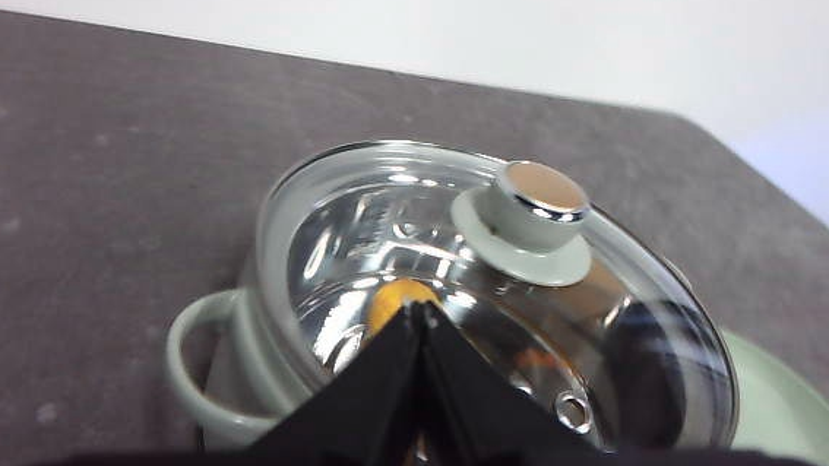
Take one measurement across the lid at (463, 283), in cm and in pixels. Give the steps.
Actual size ≈ 23.8 cm
Edge pixels: (258, 240), (720, 337)
Apparent size = √((720 − 258)² + (337 − 240)²) = 472 px
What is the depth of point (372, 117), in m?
0.728
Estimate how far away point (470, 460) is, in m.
0.077
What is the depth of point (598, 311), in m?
0.390
